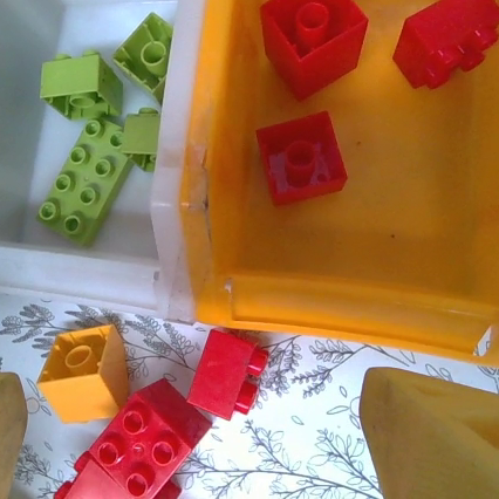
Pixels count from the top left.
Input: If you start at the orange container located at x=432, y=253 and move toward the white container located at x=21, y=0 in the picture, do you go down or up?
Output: up
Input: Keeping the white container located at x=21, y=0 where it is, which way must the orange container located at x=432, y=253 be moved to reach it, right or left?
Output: left
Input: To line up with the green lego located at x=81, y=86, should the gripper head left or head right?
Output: left
